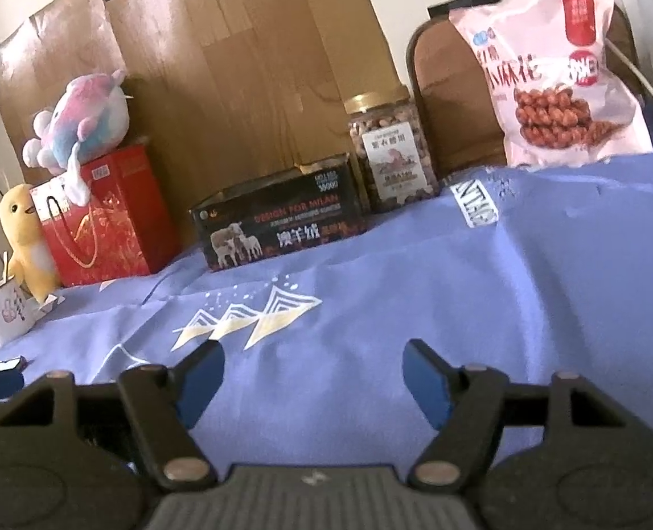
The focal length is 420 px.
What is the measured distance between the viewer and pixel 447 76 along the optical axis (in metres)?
0.540

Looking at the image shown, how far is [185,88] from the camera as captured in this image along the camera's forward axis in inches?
23.89

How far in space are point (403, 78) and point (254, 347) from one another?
453 millimetres

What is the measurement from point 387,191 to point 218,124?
294 millimetres

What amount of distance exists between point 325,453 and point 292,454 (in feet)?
0.059

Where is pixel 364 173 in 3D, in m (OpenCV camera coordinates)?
(0.050, -0.118, 0.538)

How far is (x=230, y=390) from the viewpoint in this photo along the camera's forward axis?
10.70 inches

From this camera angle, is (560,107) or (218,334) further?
(560,107)

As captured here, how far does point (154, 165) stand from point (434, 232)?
1.635 feet

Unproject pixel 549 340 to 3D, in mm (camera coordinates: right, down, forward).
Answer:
(123, 43, 209)

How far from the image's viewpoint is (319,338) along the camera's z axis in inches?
11.74

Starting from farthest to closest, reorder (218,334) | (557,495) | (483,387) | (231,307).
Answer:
(231,307)
(218,334)
(483,387)
(557,495)

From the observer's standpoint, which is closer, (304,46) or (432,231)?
(432,231)

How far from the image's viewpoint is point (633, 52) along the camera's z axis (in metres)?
0.469

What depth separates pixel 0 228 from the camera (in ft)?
2.490

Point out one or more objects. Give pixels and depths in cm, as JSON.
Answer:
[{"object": "gold lid", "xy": [375, 101], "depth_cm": 50.8}, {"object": "pink snack bag", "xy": [558, 75], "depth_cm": 39.6}]

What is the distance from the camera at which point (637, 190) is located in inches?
12.09

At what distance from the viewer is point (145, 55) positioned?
1.931 feet
